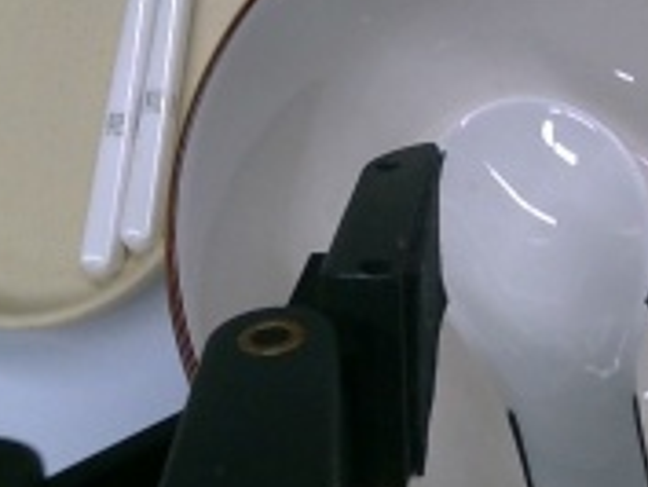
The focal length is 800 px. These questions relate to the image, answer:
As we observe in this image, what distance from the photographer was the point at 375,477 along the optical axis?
8.3cm

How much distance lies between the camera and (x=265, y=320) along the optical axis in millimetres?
78

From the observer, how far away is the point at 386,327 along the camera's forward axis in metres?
0.078

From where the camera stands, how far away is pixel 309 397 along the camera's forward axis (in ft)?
0.221

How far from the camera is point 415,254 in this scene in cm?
8.3

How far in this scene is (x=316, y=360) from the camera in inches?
2.82

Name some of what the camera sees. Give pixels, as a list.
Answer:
- white ceramic spoon (540, 239)

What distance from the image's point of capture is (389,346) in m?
0.078

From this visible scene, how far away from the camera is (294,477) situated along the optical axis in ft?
0.195
